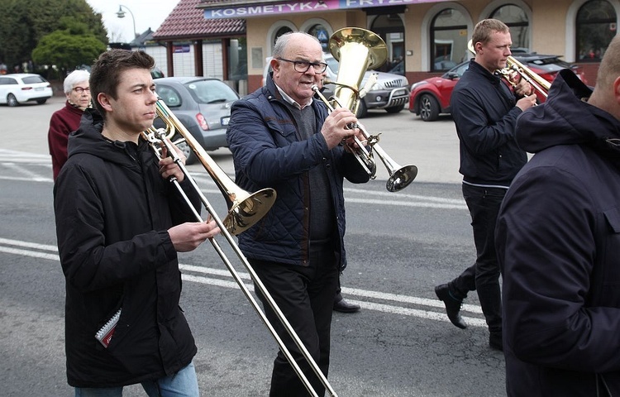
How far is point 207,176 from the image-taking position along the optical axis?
12.4 meters

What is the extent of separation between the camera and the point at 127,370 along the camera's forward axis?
8.96 ft

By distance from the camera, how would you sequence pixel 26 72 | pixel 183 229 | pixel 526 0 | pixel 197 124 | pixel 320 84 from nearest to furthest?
pixel 183 229, pixel 320 84, pixel 197 124, pixel 526 0, pixel 26 72

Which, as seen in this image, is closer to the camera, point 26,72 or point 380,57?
point 380,57

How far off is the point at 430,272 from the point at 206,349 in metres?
2.20

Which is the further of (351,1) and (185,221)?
(351,1)

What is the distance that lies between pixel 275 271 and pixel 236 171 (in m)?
0.54

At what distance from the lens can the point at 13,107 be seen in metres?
34.3

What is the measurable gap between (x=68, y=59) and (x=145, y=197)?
40083mm

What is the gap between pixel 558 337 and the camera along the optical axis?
6.36 ft

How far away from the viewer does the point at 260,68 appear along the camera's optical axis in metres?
28.9

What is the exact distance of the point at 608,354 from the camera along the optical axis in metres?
1.93

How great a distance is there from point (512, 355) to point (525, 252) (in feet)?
1.15

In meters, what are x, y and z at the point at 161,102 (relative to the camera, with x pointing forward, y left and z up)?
(3.16, 0.61, 0.40)

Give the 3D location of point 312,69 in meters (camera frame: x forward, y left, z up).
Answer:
(3.57, -0.01, 0.60)

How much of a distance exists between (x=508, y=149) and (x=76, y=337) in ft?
9.43

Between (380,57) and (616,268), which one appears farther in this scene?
(380,57)

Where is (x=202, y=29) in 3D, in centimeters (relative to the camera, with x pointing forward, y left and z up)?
(3153, 443, 695)

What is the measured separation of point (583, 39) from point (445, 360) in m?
20.1

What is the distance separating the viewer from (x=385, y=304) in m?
5.76

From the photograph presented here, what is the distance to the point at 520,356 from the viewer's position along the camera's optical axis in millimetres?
2021

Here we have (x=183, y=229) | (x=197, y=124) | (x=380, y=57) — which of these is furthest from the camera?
(x=197, y=124)

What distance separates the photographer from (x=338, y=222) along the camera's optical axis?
3.60 metres
